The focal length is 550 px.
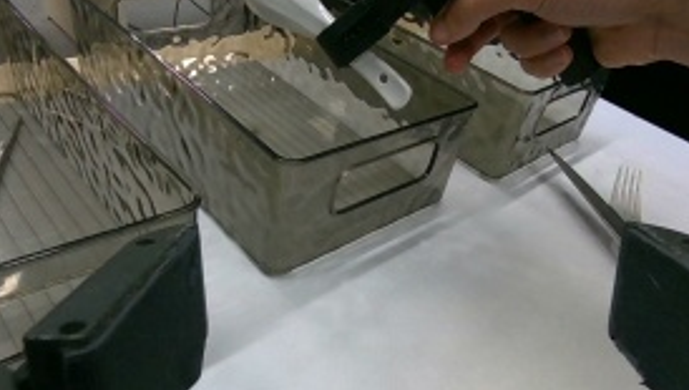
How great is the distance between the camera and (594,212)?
40.8cm

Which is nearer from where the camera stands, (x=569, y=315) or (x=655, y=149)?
(x=569, y=315)

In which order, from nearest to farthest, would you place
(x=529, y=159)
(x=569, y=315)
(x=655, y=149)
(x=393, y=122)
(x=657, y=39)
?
(x=657, y=39)
(x=569, y=315)
(x=393, y=122)
(x=529, y=159)
(x=655, y=149)

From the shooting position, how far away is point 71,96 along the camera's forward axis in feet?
1.002

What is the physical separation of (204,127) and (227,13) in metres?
0.230

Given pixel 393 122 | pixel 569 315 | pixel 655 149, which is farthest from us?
pixel 655 149

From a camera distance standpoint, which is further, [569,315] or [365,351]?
[569,315]

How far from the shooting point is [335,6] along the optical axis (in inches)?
19.39

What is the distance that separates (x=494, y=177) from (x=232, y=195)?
0.212m

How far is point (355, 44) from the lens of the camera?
1.017ft

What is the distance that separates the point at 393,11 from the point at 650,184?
0.309 metres

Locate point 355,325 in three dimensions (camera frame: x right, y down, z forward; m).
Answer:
(0.006, 0.068, 0.280)

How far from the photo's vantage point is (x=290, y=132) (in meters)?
0.418

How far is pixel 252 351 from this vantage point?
258mm

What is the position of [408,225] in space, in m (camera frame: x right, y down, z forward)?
(0.042, 0.020, 0.356)

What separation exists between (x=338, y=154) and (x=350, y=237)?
0.075 meters

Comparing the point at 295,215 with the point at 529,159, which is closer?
the point at 295,215

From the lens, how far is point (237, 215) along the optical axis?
299 mm

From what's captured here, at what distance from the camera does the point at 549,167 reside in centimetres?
45.2

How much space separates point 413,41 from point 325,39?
0.437 feet

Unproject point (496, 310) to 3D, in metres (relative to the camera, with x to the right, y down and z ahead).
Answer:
(0.087, 0.066, 0.306)

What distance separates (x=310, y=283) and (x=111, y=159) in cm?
12.1

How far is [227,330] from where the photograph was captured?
0.869 ft
